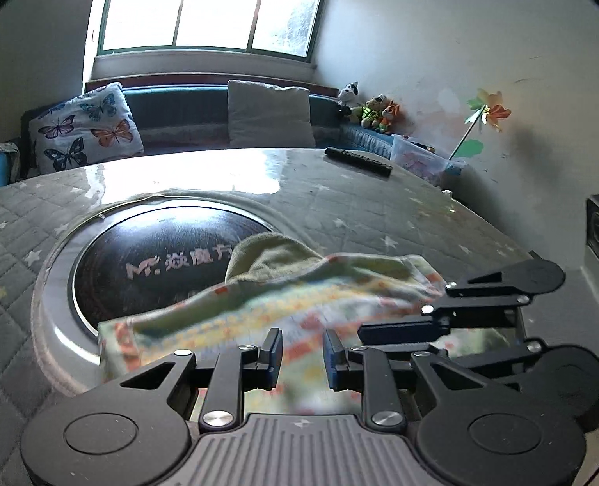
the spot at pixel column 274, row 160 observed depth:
57.7 cm.
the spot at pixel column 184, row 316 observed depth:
19.7 cm.
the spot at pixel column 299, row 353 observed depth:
17.9 cm.
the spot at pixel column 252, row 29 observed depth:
220.3 cm.
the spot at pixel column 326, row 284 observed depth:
25.0 cm.
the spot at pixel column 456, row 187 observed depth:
163.8 cm.
